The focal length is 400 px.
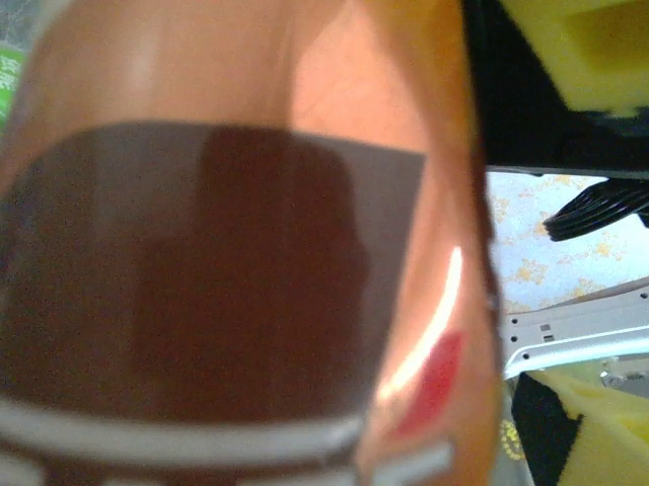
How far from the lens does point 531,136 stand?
8.3 centimetres

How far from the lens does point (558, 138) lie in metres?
0.08

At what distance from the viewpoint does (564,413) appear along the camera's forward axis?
71 millimetres

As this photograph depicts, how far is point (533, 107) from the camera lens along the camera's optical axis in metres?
0.08

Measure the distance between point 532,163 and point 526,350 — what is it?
0.35 meters

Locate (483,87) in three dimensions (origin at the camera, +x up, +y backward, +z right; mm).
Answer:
(34, -85, 35)

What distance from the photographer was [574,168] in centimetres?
7.8

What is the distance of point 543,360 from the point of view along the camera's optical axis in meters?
0.37

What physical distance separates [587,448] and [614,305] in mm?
376

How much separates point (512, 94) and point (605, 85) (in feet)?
0.12

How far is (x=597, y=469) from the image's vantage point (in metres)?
0.06

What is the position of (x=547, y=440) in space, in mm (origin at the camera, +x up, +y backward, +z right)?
(-39, -77, 44)

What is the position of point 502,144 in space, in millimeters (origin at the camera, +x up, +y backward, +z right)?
(22, -87, 40)

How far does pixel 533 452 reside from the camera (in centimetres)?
8.3

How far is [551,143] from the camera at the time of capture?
0.08m
